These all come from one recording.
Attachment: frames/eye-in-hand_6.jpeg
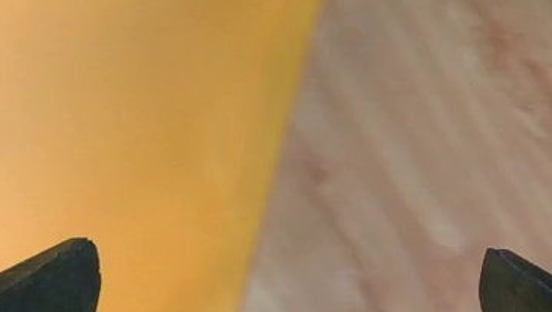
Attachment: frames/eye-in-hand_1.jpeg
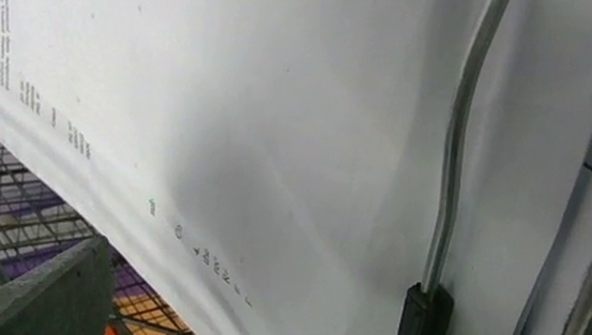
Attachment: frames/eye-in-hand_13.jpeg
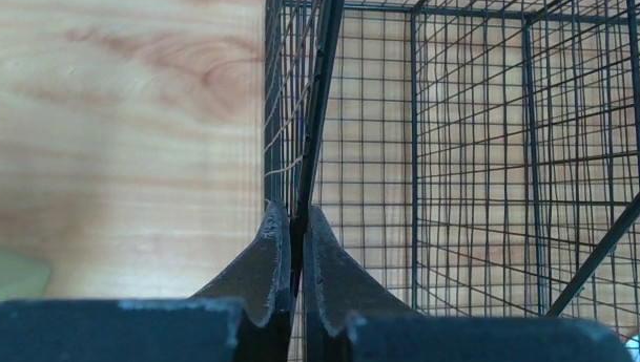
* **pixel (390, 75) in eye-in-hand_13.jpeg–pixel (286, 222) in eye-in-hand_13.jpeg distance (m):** 0.202
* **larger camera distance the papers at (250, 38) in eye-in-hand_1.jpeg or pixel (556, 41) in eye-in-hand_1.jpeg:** papers at (250, 38) in eye-in-hand_1.jpeg
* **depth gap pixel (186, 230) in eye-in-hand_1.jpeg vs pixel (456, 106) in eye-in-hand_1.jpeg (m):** 0.072
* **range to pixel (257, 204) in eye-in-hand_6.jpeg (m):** 0.281
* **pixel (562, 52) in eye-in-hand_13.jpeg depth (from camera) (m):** 0.325
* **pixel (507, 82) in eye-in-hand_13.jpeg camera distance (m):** 0.316
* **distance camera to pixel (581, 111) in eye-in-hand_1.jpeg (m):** 0.070
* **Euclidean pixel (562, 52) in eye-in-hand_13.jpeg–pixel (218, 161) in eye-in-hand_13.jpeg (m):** 0.253
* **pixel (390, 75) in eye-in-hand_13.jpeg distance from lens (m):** 0.302
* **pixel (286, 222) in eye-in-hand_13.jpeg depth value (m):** 0.127
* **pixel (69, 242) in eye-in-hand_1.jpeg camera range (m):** 0.506
